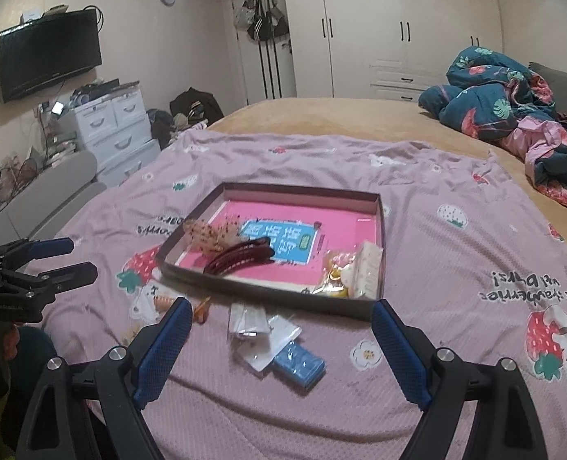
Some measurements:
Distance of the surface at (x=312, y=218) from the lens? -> Roughly 0.427 m from the viewpoint.
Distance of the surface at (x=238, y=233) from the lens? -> Roughly 0.362 m from the viewpoint.
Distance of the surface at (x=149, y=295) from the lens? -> Roughly 0.310 m from the viewpoint.
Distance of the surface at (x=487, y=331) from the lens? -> Roughly 0.205 m from the viewpoint.
